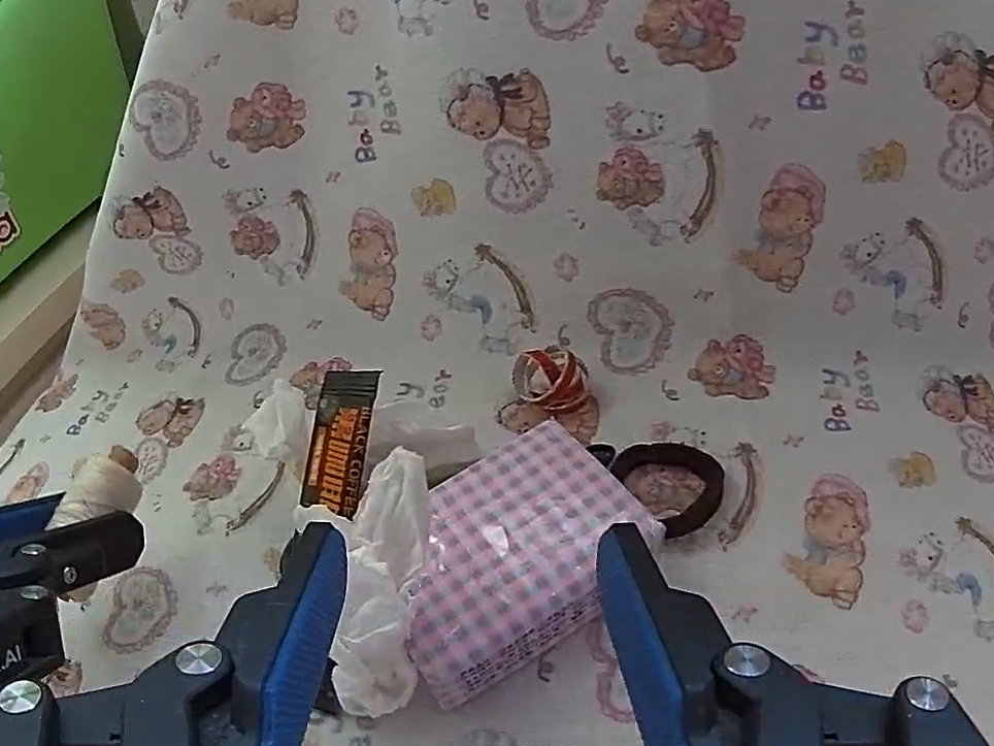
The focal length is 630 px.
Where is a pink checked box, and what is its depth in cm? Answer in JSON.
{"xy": [507, 579], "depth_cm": 15.3}
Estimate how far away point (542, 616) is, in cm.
14.9
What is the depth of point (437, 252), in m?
0.255
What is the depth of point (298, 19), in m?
0.208
